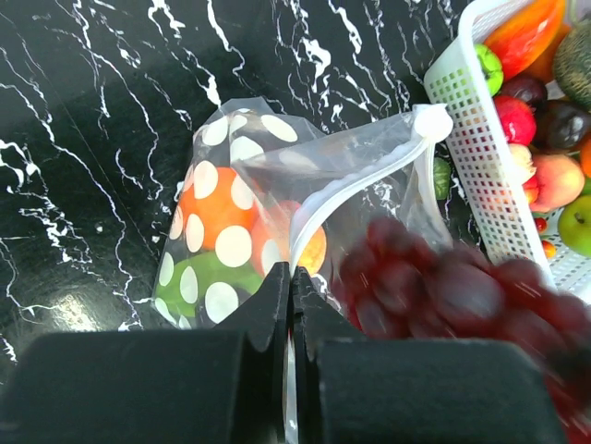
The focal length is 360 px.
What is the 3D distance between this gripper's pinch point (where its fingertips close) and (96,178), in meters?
0.258

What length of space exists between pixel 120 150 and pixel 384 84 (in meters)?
0.299

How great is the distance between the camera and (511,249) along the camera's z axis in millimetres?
424

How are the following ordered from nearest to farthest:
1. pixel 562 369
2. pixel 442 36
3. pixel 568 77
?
pixel 562 369 → pixel 568 77 → pixel 442 36

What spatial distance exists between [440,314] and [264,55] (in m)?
0.336

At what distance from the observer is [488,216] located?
1.429 feet

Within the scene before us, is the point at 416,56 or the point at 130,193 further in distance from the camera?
the point at 416,56

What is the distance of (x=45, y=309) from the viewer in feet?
1.027

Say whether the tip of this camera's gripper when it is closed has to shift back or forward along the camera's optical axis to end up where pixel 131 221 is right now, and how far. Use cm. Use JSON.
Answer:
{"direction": "forward", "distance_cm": 18.6}

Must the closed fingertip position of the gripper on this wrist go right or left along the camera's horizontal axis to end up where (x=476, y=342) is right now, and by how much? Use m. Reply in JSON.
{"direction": "right", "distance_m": 0.019}

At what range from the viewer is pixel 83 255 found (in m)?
0.322

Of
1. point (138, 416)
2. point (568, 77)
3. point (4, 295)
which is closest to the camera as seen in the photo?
point (138, 416)

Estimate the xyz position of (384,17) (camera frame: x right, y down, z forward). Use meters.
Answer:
(0.104, -0.246, 0.422)

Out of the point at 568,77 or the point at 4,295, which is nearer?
the point at 4,295

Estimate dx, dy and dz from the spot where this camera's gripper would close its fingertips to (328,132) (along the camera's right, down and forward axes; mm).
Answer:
(37, -122, 252)

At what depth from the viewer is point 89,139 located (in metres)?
0.321

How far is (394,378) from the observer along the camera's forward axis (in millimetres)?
32

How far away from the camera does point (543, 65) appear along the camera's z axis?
1.403 ft

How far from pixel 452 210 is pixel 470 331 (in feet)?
1.261

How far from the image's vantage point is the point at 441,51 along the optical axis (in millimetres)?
450

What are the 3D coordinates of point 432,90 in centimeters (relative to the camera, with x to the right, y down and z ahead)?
(16.0, -15.9, 42.2)

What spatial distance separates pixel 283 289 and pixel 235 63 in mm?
320

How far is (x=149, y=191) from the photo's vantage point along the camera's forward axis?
340 millimetres

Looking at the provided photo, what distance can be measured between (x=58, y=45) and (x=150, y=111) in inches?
3.52

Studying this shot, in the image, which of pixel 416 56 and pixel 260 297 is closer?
pixel 260 297

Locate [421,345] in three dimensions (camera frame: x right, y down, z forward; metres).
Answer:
(0.012, 0.011, 0.034)

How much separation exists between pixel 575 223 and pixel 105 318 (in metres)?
0.529
